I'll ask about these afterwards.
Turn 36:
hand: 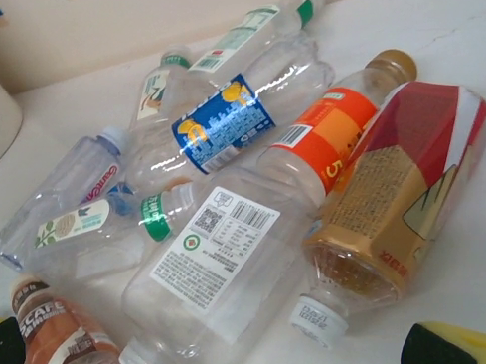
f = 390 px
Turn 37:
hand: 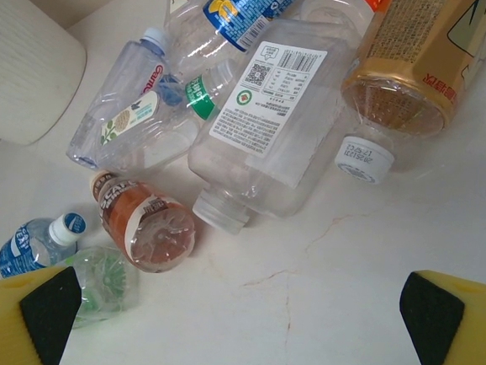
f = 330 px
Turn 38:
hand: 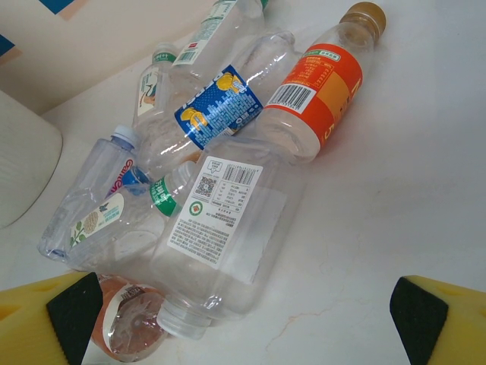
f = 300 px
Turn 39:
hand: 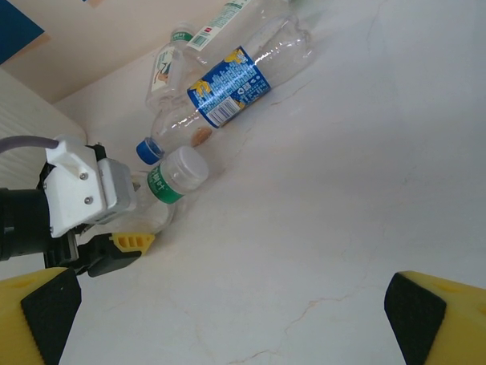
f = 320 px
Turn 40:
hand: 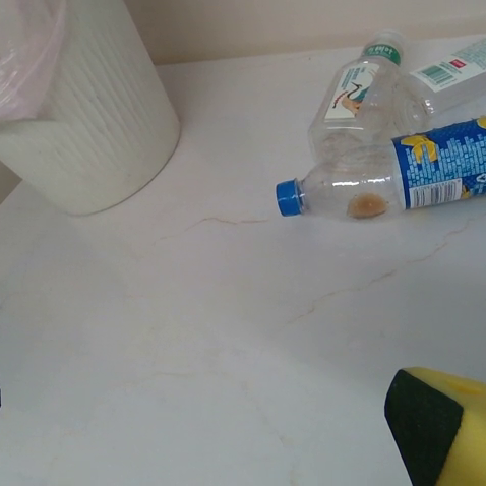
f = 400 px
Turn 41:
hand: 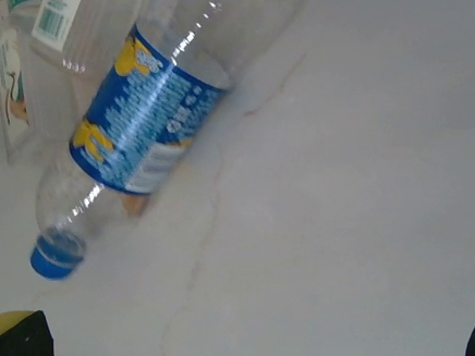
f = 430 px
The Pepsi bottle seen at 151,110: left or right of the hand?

left

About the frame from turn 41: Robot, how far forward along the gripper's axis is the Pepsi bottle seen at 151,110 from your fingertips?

around 5.1 in

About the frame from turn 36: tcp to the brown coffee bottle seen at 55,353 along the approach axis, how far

around 4.4 in

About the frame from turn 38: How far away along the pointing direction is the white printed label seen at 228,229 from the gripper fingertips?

around 4.5 in

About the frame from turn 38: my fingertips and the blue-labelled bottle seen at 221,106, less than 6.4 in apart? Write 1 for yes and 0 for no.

0

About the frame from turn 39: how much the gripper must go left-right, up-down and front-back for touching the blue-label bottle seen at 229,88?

0.1 in to the left, 0.1 in up, 10.5 in forward

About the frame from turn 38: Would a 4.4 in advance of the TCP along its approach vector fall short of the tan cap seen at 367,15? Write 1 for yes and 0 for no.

1

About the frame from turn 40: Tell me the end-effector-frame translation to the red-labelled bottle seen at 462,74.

8.1 in to the right, 2.0 in up, 10.1 in forward

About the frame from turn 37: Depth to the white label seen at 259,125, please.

around 9.0 in

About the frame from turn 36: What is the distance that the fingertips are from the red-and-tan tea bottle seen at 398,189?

around 6.8 in

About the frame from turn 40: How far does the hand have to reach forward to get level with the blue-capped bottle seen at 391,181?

around 8.6 in

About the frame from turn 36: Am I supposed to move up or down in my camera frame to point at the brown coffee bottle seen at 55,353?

down

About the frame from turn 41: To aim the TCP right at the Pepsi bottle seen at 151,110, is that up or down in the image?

up

